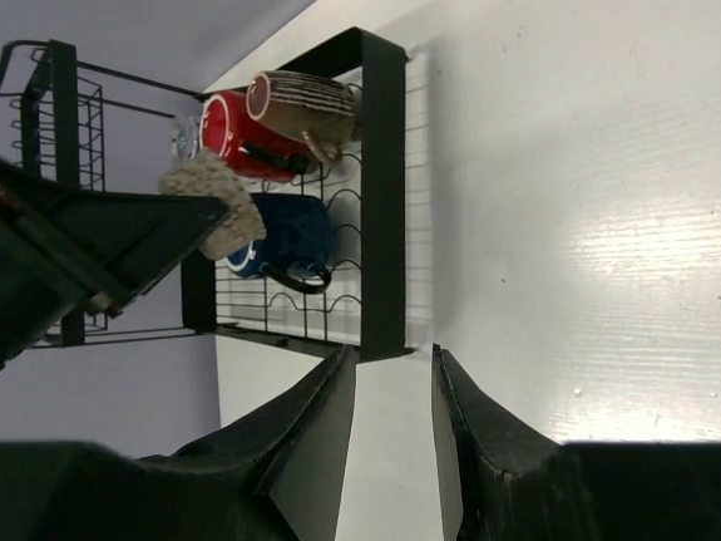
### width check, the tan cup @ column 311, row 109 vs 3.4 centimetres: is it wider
Yep

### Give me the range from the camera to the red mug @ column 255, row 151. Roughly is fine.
About 48 centimetres

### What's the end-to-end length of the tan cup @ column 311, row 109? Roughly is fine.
About 10 centimetres

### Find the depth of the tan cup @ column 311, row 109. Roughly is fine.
About 45 centimetres

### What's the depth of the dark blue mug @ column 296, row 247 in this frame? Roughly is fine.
About 48 centimetres

